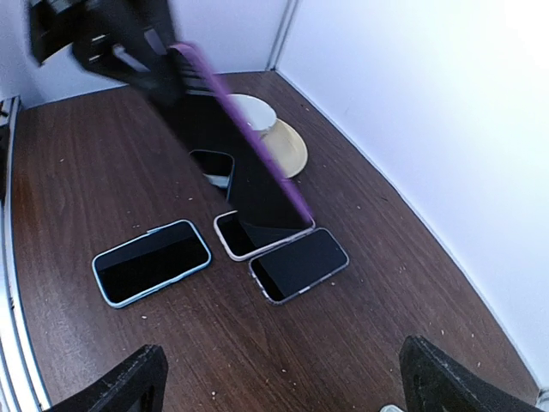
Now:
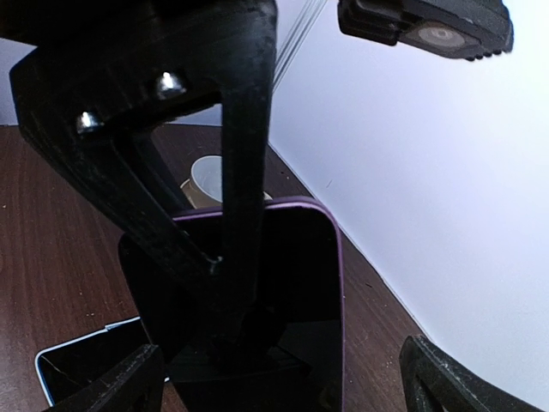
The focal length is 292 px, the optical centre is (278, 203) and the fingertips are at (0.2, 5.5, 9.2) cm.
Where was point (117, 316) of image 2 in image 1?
[157, 223]
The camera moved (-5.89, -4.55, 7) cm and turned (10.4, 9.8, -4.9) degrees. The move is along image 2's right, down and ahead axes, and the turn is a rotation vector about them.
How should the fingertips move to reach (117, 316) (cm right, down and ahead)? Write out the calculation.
Same point in image 1: (157, 223)
Lens distortion: too large to triangulate
Depth by eye ≈ 27.5 cm
Right of the camera ≈ -18.0 cm
Down from the camera ≈ 12.6 cm
From the fingertips = (right, down, depth) - fingertips = (-18.0, 12.6, 27.5) - (0.2, 5.5, 9.2) = (-18.2, 7.1, 18.3) cm
Is that point where the fingertips would close? no
